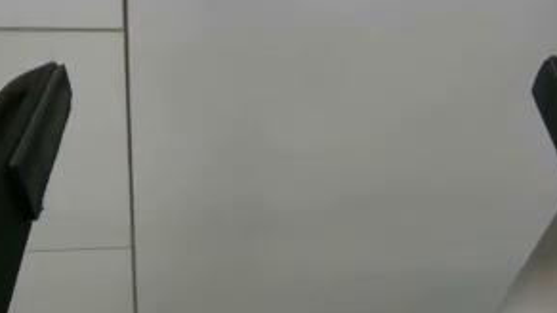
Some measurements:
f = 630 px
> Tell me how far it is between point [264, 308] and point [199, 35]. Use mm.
They're about 319 mm apart.
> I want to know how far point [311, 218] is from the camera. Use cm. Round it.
Roughly 53 cm from the viewpoint.
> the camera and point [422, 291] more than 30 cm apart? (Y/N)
Y
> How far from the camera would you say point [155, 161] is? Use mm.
I'd estimate 458 mm.
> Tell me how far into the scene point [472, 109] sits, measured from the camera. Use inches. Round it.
Estimated at 19 in.
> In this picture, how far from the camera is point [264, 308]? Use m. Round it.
Close to 0.62 m.
